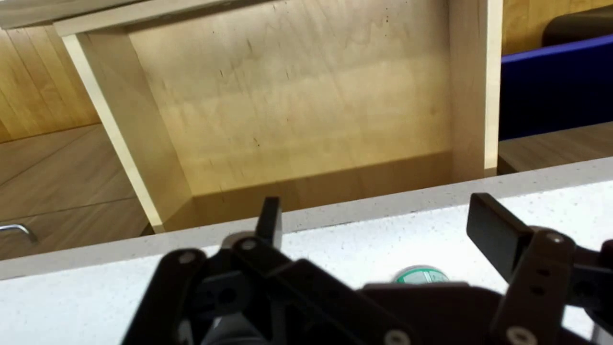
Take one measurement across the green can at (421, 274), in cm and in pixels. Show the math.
Physical size ≈ 4.1 cm
Opposite edges: (397, 274), (444, 274)
Size in pixels = 444 - 397 = 47 px
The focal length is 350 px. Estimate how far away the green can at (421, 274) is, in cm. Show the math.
Distance = focal length · physical size / size in pixels = 350 · 4.1 / 47 = 30.5 cm
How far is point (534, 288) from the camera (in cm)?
8.4
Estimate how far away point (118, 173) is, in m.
0.628
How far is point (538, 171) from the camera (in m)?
0.315
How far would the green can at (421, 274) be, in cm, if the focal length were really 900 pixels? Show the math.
Distance = focal length · physical size / size in pixels = 900 · 4.1 / 47 = 78.5 cm
